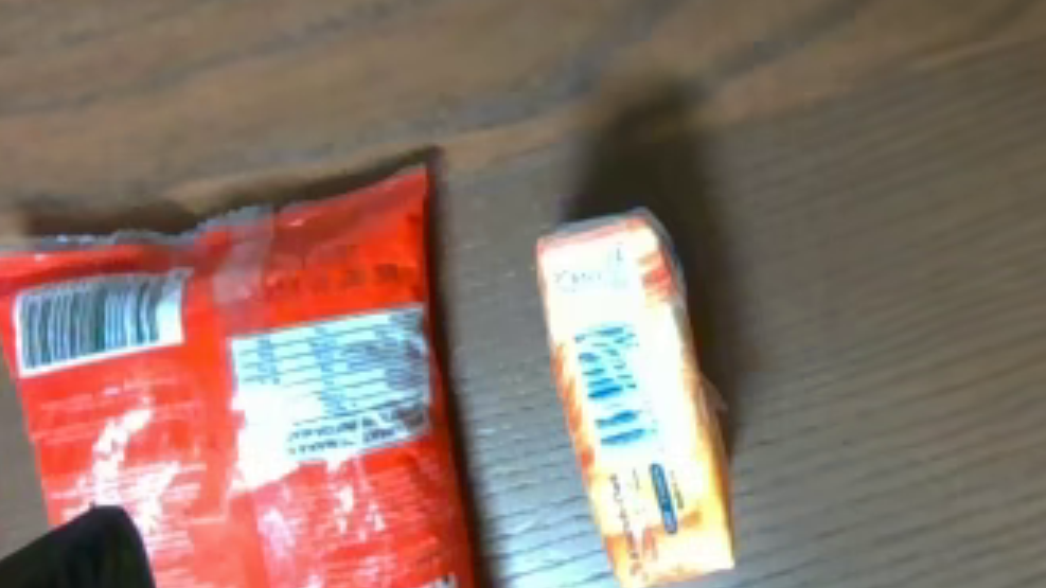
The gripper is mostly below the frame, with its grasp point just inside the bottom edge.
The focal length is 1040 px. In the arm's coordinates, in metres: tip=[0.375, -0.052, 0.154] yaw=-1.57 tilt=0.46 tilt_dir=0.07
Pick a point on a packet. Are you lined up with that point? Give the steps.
Packet: pixel (627, 376)
Going straight down, the gripper lands at: (664, 393)
Error right in the image ~ -0.007 m
Error up in the image ~ 0.004 m
Image right, in the arm's axes = (cos(yaw), sin(yaw)) = (cos(-1.57), sin(-1.57)) = (0.001, -1.000)
Image up, in the arm's axes = (-sin(yaw), cos(yaw)) = (1.000, 0.001)
Move = error right * image right + error up * image up = -0.007 * (0.001, -1.000) + 0.004 * (1.000, 0.001) = (0.004, 0.007) m
New position = tip + move = (0.375, -0.052) + (0.004, 0.007) = (0.379, -0.045) m
Distance to move = sqrt(0.004**2 + 0.007**2) = 0.008 m
Lined up (within 0.02 m)? 0.008 < 0.02, so yes
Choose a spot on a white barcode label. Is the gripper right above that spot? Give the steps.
White barcode label: pixel (90, 319)
Going straight down, the gripper lands at: (664, 393)
Error right in the image ~ -0.132 m
Error up in the image ~ 0.012 m
Image right, in the arm's axes = (cos(yaw), sin(yaw)) = (cos(-1.57), sin(-1.57)) = (0.001, -1.000)
Image up, in the arm's axes = (-sin(yaw), cos(yaw)) = (1.000, 0.001)
Move = error right * image right + error up * image up = -0.132 * (0.001, -1.000) + 0.012 * (1.000, 0.001) = (0.012, 0.132) m
New position = tip + move = (0.375, -0.052) + (0.012, 0.132) = (0.387, 0.080) m
Distance to move = sqrt(0.012**2 + 0.132**2) = 0.133 m
Lined up (within 0.02 m)? 0.133 >= 0.02, so no
